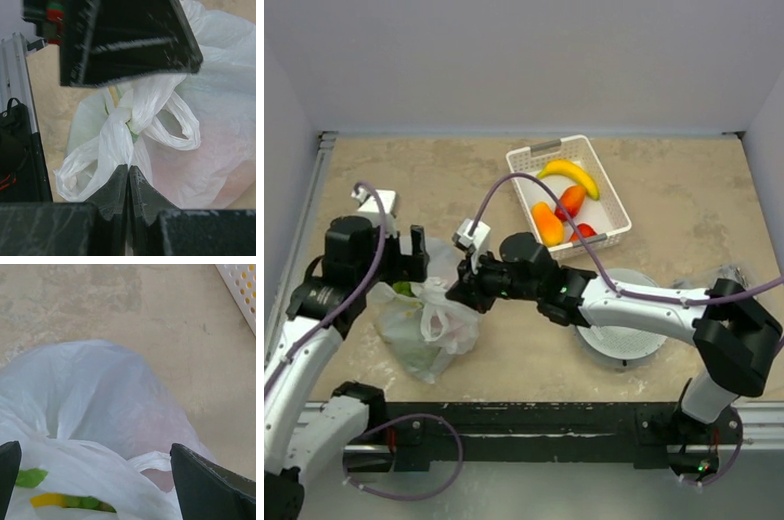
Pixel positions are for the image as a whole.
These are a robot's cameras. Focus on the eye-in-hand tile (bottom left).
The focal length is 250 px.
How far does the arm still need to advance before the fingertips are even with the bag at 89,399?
75 mm along the approach axis.
